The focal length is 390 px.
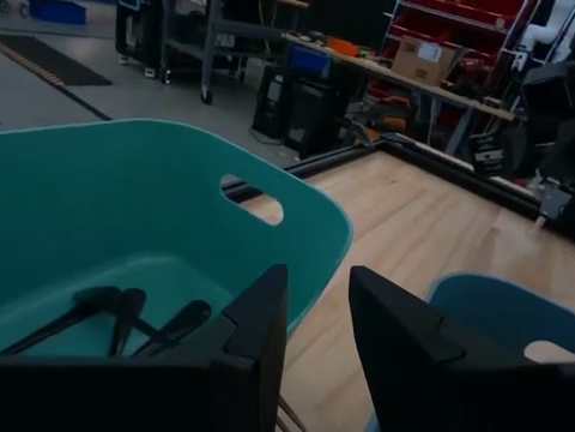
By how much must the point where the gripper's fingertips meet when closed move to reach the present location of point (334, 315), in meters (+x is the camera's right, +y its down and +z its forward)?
(0.030, 0.065, 0.224)

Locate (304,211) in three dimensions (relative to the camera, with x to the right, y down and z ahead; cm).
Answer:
(1.2, -0.3, 26.3)

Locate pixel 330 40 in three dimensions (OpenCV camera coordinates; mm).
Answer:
(339, -1399, 3095)

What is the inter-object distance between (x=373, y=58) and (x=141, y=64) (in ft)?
8.020

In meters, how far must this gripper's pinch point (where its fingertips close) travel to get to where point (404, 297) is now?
0.030

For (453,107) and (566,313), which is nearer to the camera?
(566,313)

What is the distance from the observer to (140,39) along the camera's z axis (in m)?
3.875

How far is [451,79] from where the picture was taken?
8.844 ft

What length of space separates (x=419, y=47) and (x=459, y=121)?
2.068 ft

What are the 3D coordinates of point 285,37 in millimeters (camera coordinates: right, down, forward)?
(-15, -1457, 3180)

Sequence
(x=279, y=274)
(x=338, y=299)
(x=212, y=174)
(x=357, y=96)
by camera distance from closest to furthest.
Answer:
(x=279, y=274)
(x=212, y=174)
(x=338, y=299)
(x=357, y=96)

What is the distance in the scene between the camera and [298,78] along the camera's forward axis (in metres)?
3.054

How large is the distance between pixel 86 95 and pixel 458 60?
2776 millimetres

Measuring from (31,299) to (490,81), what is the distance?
3.432m

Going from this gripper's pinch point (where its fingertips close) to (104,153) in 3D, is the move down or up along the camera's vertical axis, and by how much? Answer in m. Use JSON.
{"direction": "up", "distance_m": 0.064}

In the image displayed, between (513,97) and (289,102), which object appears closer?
(513,97)

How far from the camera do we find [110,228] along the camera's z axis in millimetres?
295

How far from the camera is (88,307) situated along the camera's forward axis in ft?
0.894

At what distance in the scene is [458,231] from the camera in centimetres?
54.8

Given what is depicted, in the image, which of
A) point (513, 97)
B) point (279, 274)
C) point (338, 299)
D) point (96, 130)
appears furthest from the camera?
point (513, 97)

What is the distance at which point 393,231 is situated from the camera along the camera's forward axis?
49.7cm

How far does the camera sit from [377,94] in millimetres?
3504

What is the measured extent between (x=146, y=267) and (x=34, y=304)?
0.277 feet

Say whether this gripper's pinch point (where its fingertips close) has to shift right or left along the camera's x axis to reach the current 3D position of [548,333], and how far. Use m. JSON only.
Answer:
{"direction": "right", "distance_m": 0.132}

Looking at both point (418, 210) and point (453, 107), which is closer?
point (418, 210)

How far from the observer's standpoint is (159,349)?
257 mm

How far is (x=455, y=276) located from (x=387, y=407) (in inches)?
5.81
